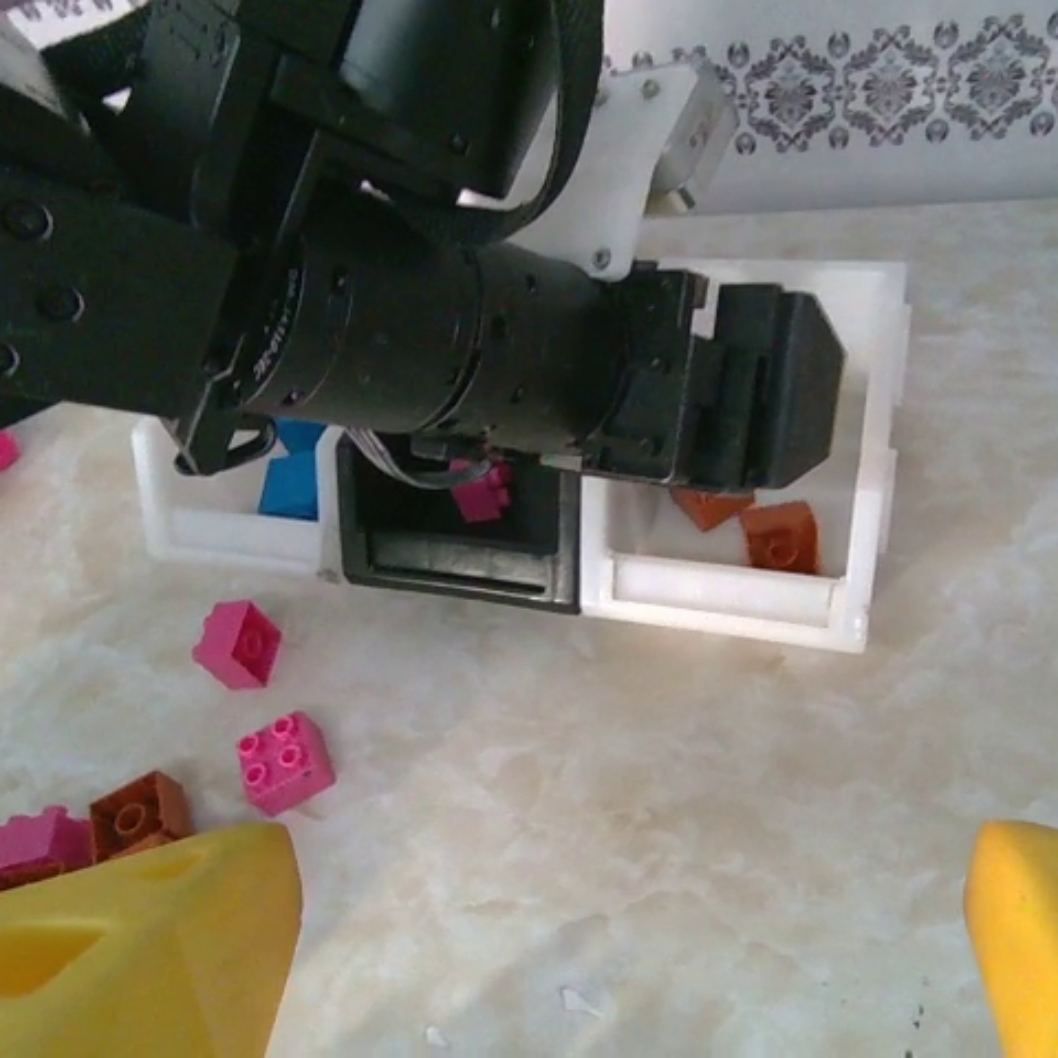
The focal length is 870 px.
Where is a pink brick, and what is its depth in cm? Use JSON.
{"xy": [287, 770], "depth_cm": 36.5}
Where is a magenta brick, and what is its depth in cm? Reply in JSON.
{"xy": [239, 644], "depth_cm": 40.7}
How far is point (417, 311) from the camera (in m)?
0.19
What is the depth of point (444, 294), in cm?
19.8
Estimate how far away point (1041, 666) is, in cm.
35.4
